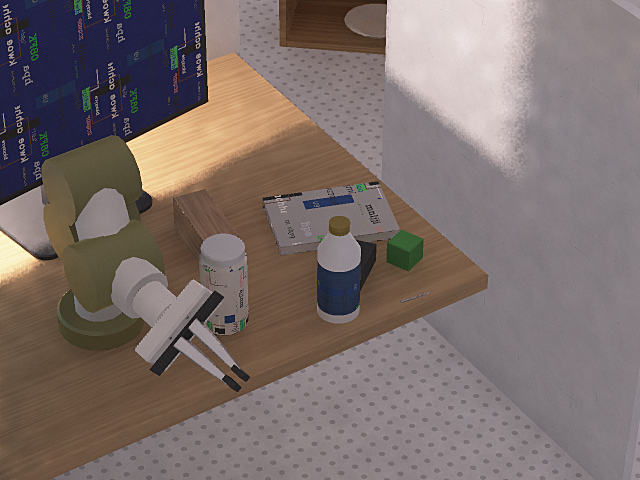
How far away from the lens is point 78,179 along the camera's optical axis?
2.403m

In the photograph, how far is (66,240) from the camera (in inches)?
97.51

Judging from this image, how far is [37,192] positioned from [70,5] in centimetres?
35.3

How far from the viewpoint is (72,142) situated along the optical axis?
2767 millimetres

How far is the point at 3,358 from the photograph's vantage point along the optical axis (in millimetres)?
2569

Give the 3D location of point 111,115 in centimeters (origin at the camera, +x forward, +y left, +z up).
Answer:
(279.9, 31.8, 19.0)

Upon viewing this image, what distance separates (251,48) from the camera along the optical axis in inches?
175.12

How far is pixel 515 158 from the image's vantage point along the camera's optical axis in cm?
317.8

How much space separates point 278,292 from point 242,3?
6.712 feet

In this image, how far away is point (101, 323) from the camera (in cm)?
257.5

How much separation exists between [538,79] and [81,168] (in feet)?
3.071

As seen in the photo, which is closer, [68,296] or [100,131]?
[68,296]

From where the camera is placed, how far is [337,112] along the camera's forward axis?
13.894ft

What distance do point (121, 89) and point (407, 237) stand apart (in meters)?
0.491

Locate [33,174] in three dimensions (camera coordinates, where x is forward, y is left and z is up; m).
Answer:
(2.741, 0.428, 0.098)

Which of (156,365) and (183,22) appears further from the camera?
(183,22)
